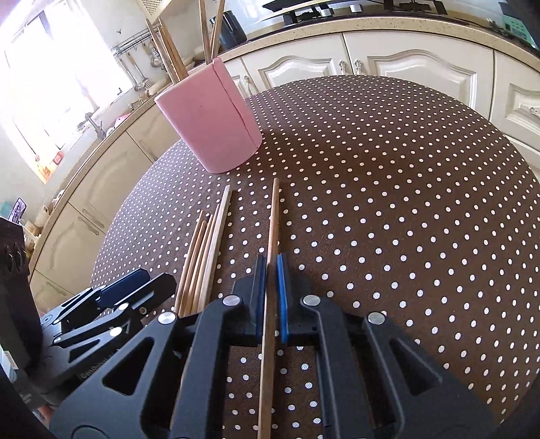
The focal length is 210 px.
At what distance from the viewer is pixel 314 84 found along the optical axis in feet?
0.974

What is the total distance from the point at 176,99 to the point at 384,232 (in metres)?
0.199

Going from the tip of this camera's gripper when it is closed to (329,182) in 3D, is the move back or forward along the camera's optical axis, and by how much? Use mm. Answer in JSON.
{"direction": "forward", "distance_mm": 30}

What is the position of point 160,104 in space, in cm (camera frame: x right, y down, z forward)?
(-11.1, -10.2, 16.6)

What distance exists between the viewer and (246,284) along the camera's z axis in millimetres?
94

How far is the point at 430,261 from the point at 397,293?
0.028m

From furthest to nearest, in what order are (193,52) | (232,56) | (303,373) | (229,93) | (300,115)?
(193,52), (232,56), (300,115), (229,93), (303,373)

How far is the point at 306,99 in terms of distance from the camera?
0.268 metres

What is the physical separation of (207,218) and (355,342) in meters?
0.163

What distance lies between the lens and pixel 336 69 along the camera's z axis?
491 mm

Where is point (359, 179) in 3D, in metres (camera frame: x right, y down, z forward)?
(0.068, -0.022, 0.150)

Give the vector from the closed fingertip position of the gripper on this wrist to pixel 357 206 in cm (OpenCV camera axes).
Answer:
(5.8, -3.7, 0.7)

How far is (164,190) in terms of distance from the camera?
266 millimetres

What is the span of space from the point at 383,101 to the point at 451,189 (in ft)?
0.491

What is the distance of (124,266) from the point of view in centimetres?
20.1

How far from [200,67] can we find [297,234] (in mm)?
990

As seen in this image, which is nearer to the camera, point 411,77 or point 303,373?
point 303,373

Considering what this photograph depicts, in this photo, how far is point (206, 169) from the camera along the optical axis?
244 millimetres

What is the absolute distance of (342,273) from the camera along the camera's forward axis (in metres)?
0.113

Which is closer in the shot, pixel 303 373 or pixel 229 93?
pixel 303 373

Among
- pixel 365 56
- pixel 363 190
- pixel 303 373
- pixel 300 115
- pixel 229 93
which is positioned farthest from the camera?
pixel 365 56

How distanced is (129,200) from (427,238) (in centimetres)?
40.2

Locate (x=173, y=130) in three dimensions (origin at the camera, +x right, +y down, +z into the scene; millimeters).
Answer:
(-496, -389, 917)

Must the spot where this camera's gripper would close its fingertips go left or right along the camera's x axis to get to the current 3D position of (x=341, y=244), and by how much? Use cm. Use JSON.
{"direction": "right", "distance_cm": 4.2}

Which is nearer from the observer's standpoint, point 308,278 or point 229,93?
point 308,278

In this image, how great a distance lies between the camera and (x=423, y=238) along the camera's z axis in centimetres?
10.2

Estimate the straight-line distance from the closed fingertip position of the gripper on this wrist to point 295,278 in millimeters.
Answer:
36
